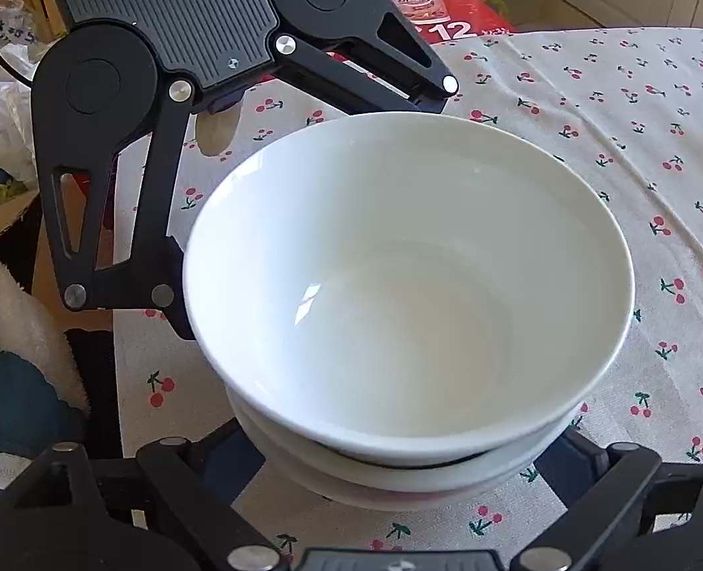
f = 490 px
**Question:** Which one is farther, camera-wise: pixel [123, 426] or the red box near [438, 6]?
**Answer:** red box near [438, 6]

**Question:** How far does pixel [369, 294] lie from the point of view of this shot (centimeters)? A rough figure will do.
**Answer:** 15

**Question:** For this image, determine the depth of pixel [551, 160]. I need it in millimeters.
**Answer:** 124

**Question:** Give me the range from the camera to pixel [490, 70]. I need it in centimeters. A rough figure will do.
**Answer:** 32

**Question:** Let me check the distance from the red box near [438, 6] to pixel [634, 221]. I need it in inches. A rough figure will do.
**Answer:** 13

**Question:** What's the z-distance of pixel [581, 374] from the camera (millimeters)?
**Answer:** 91

